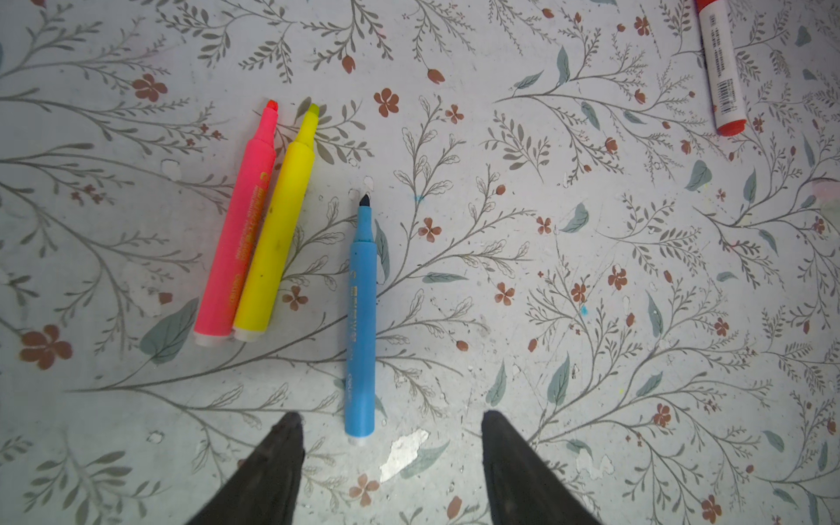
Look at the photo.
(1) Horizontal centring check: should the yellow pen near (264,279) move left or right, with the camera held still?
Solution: right
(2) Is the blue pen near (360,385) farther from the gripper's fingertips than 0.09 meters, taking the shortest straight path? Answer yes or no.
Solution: no
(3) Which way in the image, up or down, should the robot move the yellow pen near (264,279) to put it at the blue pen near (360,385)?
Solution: down
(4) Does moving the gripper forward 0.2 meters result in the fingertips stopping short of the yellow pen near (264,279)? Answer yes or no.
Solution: no
